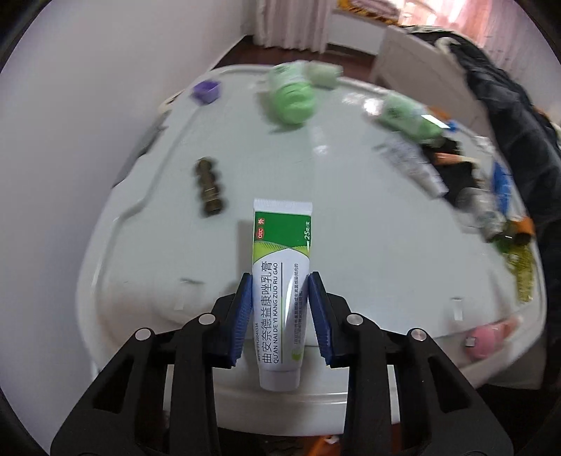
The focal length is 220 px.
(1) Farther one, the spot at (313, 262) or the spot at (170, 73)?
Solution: the spot at (170, 73)
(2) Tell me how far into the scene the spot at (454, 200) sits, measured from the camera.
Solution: roughly 200 mm
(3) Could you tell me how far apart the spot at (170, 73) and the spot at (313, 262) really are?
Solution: roughly 736 mm
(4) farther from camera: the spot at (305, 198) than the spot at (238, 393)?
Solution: yes
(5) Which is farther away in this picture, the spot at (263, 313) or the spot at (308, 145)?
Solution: the spot at (308, 145)
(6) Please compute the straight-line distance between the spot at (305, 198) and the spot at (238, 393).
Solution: roughly 153 mm
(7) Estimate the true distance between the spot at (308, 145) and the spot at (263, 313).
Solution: roughly 169 mm
